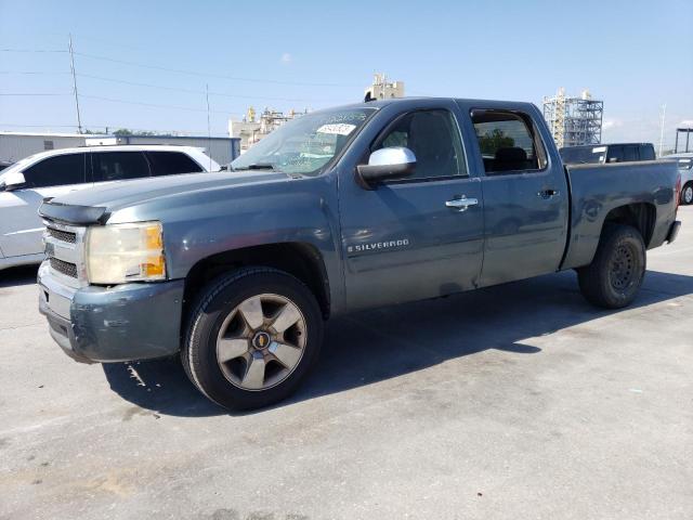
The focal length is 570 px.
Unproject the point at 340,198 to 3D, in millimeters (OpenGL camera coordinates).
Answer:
(-37, 384, -3570)

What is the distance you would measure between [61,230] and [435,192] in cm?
241

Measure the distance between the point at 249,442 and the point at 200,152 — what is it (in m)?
6.75

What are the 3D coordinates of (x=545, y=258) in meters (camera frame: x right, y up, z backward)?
(1.66, 0.01, -4.73)

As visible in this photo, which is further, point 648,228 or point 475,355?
point 648,228

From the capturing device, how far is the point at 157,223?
2998mm

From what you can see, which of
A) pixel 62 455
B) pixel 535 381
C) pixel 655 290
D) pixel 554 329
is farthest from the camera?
pixel 655 290

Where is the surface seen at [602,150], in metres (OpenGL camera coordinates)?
(6.00, 2.58, -13.32)

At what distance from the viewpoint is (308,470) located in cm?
275

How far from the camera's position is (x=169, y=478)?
2711 millimetres

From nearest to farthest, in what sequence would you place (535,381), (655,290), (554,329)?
(535,381)
(554,329)
(655,290)

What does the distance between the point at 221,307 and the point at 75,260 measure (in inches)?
33.9

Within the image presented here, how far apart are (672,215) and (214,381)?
16.6ft

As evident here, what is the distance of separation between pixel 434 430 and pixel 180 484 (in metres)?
1.35

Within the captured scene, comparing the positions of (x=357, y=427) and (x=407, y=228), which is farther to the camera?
(x=407, y=228)

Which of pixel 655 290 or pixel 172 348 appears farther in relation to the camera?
pixel 655 290

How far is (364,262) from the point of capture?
369cm

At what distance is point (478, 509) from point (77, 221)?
2500 millimetres

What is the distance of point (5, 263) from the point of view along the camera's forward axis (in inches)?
302

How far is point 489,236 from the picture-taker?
427 centimetres

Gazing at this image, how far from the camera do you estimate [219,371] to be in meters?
3.22

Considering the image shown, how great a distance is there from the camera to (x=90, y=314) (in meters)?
3.00

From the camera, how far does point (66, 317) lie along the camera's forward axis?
316cm
